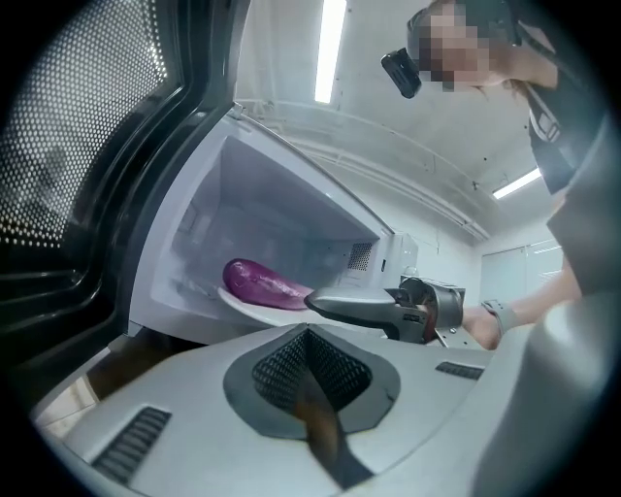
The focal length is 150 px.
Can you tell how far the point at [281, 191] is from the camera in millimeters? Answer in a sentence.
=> The point at [281, 191] sits about 217 mm away.
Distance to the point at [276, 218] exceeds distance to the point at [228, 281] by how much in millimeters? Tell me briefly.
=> 235 mm more distance.
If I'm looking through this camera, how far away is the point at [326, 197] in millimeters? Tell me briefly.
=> 190 mm from the camera.
